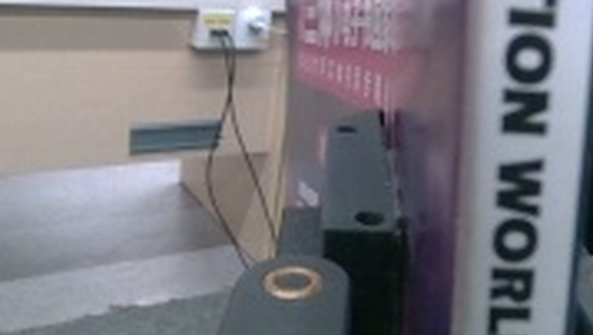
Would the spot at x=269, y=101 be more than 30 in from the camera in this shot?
yes
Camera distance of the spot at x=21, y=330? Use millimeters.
1577 mm
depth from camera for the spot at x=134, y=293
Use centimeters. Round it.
176 cm
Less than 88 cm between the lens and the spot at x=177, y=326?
no
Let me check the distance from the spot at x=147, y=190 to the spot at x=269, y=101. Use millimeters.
715 mm
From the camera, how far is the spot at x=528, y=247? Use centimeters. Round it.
6 cm
